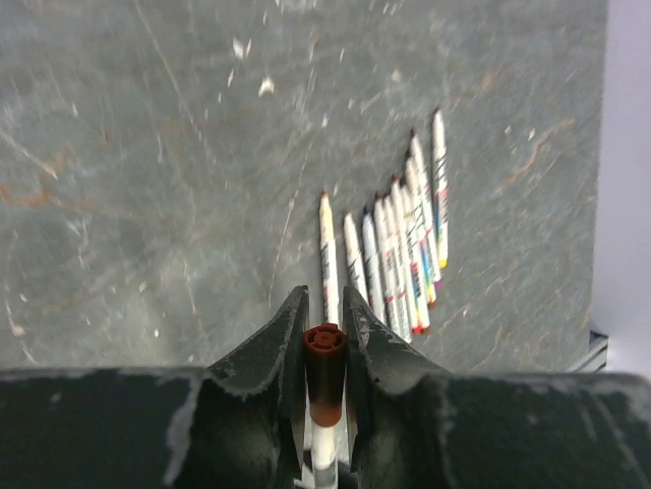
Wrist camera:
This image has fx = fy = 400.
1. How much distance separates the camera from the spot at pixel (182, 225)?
Around 21.7 cm.
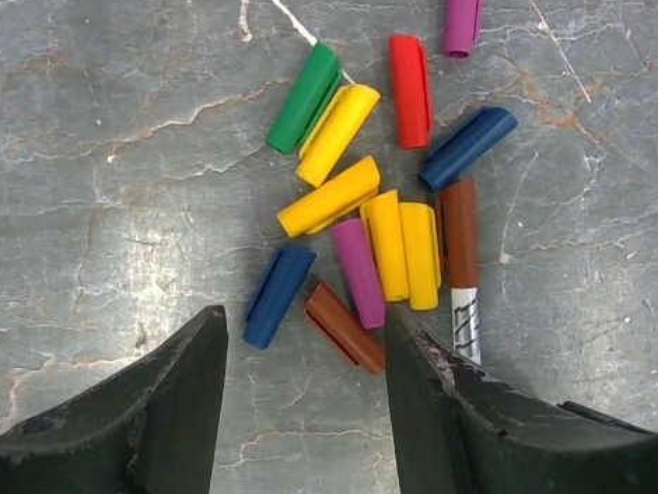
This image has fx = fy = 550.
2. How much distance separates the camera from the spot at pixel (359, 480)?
Around 22.3 cm.
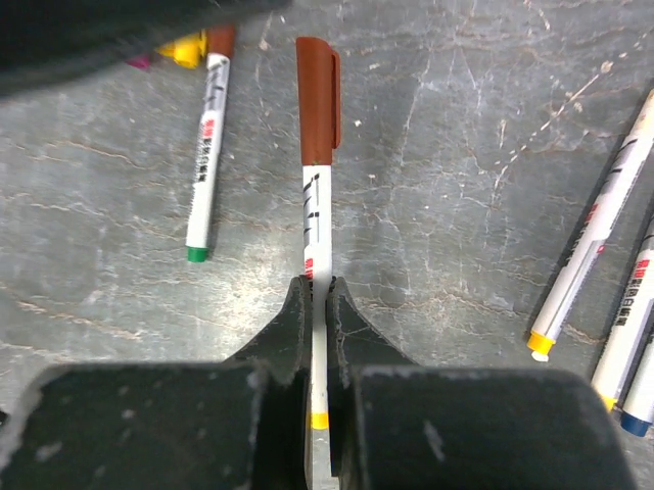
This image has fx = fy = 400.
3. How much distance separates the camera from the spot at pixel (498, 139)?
Around 17.9 cm.
